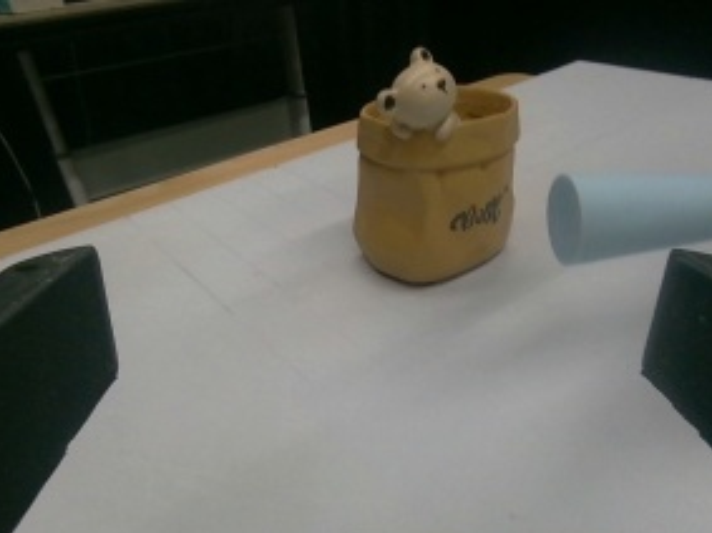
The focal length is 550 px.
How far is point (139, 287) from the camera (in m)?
0.294
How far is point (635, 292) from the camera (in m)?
0.254
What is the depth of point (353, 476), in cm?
18.2
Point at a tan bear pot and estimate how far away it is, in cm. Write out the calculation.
Pixel: (436, 194)
Edges: (360, 180), (511, 188)
Span in the image = √((511 - 360)² + (188 - 180)²) = 151 px
True span ≈ 7.3 cm
Distance = focal length × true span / span in the image = 550 × 7.3 / 151 = 26.6 cm
